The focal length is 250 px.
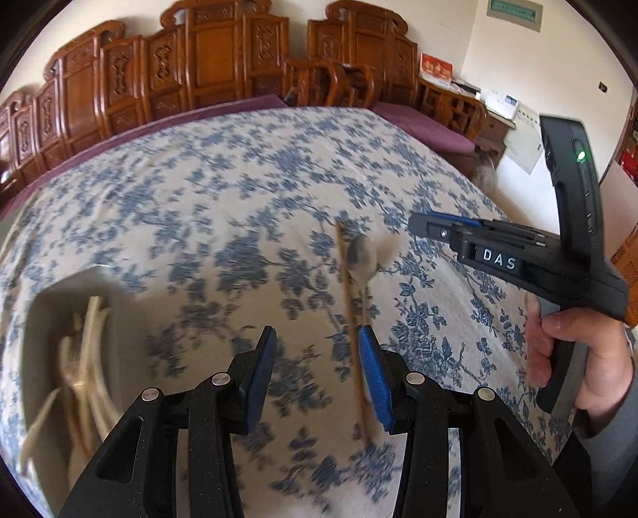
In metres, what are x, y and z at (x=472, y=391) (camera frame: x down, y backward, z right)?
(0.101, -0.157, 0.129)

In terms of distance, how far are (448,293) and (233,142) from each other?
0.397 metres

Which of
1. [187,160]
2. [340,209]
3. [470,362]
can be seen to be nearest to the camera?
[470,362]

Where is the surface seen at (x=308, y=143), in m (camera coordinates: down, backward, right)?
(-0.219, -0.379, -0.017)

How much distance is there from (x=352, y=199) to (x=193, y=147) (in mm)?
299

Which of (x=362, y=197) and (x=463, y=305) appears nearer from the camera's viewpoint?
(x=463, y=305)

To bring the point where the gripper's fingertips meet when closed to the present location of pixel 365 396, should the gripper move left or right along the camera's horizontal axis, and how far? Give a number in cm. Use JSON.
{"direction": "right", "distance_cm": 3.3}

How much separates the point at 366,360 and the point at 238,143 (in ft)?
1.308

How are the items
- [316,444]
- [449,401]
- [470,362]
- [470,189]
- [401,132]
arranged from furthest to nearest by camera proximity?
1. [401,132]
2. [470,189]
3. [470,362]
4. [316,444]
5. [449,401]

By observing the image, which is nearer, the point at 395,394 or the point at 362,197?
the point at 395,394

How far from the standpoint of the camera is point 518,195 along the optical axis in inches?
47.84

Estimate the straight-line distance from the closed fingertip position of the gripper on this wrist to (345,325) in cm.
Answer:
6.1

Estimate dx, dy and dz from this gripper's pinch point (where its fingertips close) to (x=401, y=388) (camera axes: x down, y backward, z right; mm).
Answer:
(7, 55, 29)

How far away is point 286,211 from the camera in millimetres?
261

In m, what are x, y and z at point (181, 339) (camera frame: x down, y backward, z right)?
(0.052, -0.163, -0.105)

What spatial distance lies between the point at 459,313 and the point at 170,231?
0.308 m

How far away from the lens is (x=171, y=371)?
14.6 cm

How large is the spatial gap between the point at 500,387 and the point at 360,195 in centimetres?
26.9

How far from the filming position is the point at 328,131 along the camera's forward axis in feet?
1.401

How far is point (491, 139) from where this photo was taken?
1078mm

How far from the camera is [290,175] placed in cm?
30.2

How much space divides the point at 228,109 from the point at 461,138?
3.459 ft

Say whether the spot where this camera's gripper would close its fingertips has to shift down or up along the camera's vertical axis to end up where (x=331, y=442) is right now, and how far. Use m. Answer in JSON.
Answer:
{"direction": "down", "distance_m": 0.078}

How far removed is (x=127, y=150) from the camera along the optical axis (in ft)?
1.163

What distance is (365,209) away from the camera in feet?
0.912

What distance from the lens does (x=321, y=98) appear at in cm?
67.6

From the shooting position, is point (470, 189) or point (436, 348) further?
point (470, 189)
